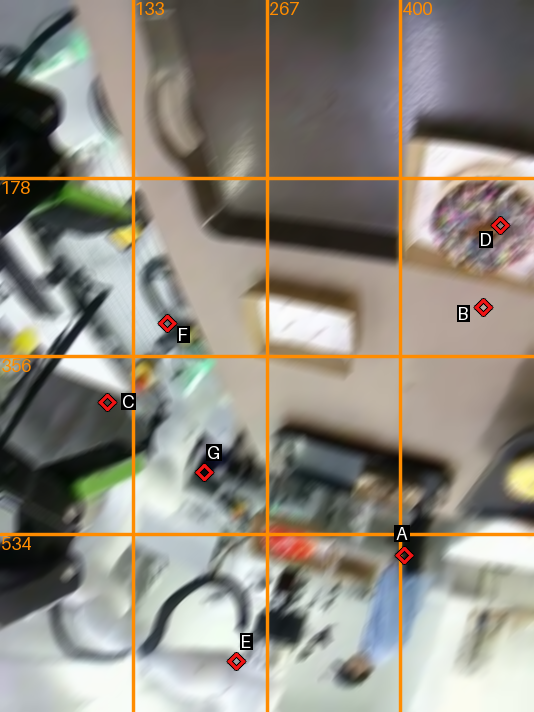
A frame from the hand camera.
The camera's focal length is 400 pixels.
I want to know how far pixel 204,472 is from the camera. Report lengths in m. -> 2.69 metres.
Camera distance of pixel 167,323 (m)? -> 1.00 metres.
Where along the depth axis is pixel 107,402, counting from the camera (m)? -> 3.92 metres.
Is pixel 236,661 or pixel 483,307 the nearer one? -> Pixel 483,307.
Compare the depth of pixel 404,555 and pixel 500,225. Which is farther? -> Pixel 404,555.
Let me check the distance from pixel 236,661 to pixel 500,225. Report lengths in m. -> 0.74 metres.
